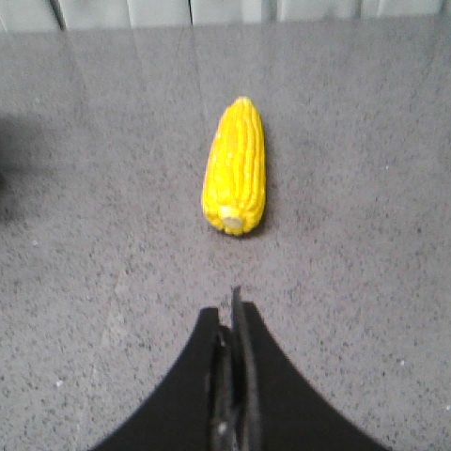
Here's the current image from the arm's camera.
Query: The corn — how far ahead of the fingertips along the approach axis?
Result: 0.261 m
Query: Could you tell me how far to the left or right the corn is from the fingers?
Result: right 0.007 m
